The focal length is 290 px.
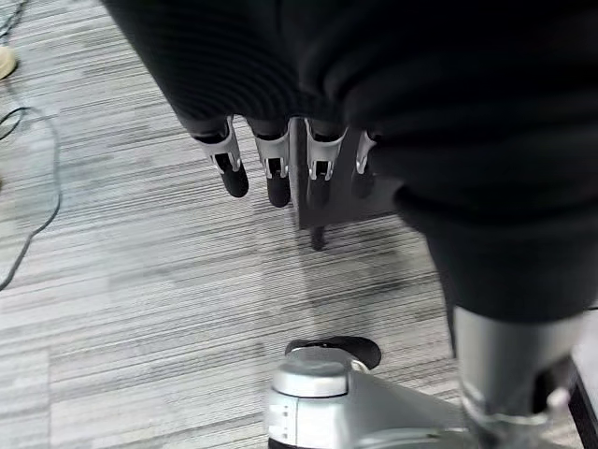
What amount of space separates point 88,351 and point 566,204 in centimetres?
71.1

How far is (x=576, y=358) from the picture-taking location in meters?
0.545

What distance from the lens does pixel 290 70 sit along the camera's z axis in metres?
0.066

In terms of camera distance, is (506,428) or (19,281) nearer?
(506,428)

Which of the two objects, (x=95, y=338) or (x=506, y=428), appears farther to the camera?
(x=95, y=338)

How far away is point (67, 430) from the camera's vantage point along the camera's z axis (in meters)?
0.523

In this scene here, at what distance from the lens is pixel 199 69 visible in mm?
69

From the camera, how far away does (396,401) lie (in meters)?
0.203

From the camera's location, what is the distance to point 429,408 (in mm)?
192

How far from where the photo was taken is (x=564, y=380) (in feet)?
0.235

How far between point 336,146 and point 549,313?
0.107 metres

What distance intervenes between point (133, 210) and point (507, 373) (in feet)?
2.292

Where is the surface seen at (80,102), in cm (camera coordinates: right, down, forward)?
(-53.5, -33.3, 69.8)

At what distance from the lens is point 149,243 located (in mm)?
606

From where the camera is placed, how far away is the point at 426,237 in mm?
68

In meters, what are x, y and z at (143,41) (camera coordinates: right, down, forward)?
(-0.036, -0.045, 0.065)

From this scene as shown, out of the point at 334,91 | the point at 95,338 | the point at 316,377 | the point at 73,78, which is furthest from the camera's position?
the point at 73,78

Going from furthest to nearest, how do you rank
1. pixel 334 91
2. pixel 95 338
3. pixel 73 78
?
pixel 73 78 → pixel 95 338 → pixel 334 91

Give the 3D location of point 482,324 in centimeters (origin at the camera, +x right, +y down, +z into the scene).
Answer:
(4.1, 1.9, 6.8)

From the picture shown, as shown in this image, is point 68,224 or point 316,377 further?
point 68,224

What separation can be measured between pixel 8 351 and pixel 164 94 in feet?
2.458

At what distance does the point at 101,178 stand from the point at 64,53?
0.388 m

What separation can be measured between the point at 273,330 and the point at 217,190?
32.2cm
